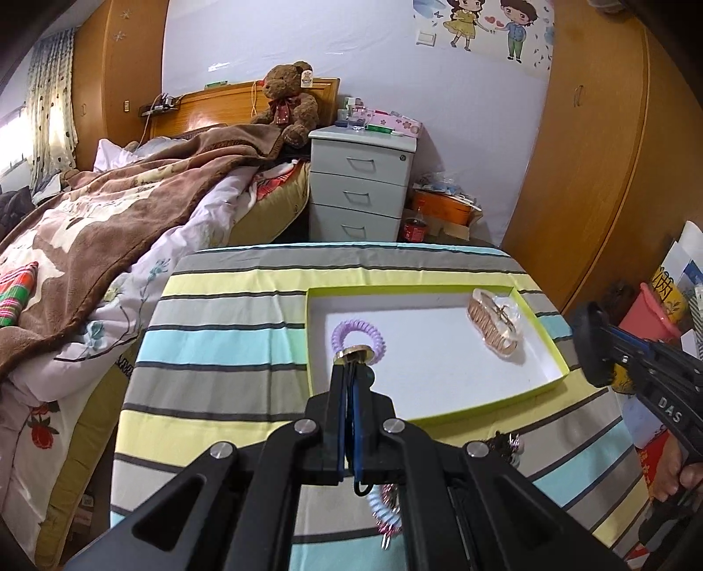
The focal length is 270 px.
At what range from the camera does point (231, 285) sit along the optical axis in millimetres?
320

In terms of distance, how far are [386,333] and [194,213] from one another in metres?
0.579

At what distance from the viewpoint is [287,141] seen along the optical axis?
94.9 cm

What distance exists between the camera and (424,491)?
51 millimetres

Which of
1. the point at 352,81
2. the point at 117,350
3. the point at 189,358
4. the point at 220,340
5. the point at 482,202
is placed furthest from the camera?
the point at 482,202

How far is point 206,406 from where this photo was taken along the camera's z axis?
202 millimetres

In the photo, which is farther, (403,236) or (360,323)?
(403,236)

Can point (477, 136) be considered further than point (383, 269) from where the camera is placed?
Yes

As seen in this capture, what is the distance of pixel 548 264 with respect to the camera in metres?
0.810

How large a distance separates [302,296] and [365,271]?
0.097m

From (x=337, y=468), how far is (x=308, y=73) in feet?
4.296

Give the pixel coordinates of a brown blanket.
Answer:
(110, 229)

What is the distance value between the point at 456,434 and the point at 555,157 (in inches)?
47.36

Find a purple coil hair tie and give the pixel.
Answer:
[358,336]

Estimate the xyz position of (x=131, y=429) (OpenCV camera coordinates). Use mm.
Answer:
(-197, 116, 166)

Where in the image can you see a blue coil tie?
[387,514]

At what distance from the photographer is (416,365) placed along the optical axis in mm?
257

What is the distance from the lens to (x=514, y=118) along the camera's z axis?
95.4cm

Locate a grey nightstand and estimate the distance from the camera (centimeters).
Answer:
(360, 188), 98.8 centimeters

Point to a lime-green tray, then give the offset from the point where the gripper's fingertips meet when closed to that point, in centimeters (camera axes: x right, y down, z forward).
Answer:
(540, 390), offset (20.4, 5.9, 9.0)

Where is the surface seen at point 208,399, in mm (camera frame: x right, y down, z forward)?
(-124, 87, 208)

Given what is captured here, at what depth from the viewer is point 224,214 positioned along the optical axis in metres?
0.606
